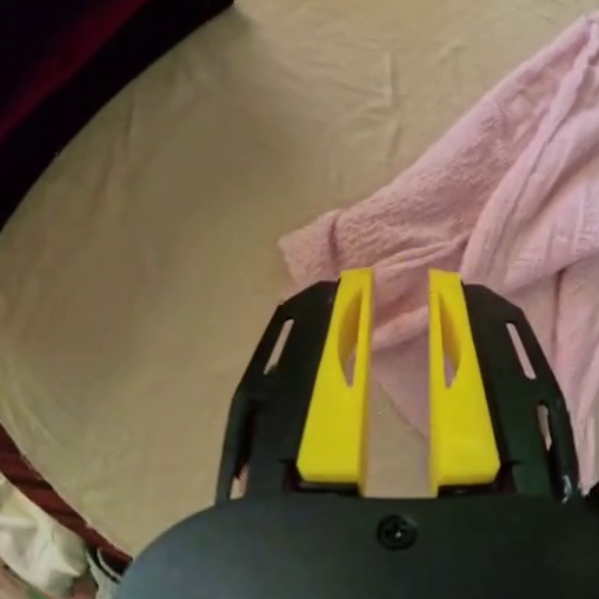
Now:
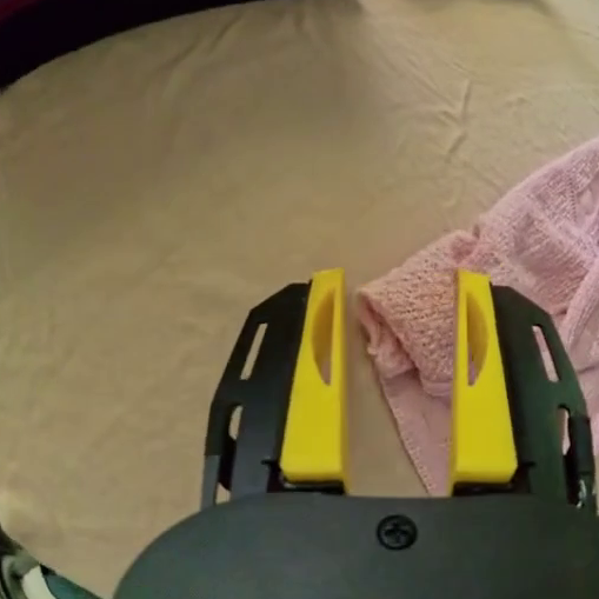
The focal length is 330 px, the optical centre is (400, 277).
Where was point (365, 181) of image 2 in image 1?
[314, 228]
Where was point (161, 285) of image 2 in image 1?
[189, 388]
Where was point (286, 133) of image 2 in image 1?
[226, 213]
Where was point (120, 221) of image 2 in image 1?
[134, 352]
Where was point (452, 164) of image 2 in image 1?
[394, 167]
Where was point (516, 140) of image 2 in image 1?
[458, 103]
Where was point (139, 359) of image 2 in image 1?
[200, 444]
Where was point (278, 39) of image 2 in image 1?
[179, 109]
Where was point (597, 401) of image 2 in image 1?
[592, 340]
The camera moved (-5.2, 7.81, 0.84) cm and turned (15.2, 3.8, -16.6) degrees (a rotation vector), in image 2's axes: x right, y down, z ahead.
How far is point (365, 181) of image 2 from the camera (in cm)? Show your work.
Match in image 1: (314, 228)
Lens distortion: small
Without the rotation = (314, 228) rotated by (-15.2, -3.8, 16.6) degrees = (297, 289)
Parallax in y = 289 - 181 = 108 px
Pixels from centre = 289 - 277 = 12 px
Depth = (focal length · move down - pixels from centre · move ahead) / parallax = (330 · 7.81 - 12 · 0.84) / 108 = (2577.3 - 10.08) / 108 = 2567.22 / 108 = 23.8 cm
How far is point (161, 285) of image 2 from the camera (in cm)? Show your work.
Match in image 1: (189, 388)
Lens distortion: too large to triangulate
Depth by eye ≈ 16.8 cm
